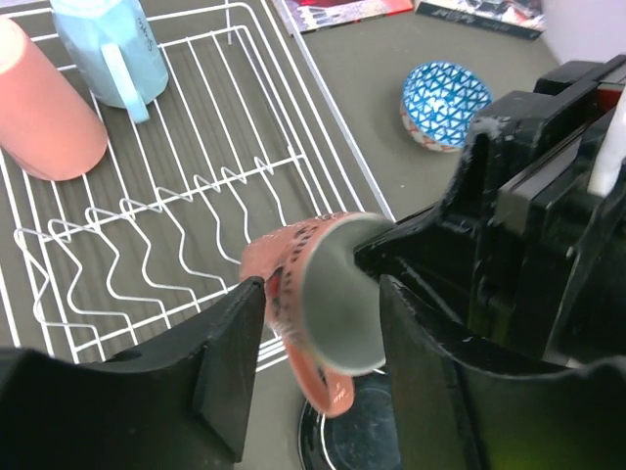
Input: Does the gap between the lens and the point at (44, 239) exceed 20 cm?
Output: yes
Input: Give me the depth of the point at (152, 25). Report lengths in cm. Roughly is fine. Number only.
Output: 47
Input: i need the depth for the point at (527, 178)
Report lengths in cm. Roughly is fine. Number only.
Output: 8
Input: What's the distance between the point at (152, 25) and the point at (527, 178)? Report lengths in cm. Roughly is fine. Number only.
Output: 52
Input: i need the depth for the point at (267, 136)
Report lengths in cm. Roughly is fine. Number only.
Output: 45
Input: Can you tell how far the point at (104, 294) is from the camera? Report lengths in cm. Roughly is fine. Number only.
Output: 37
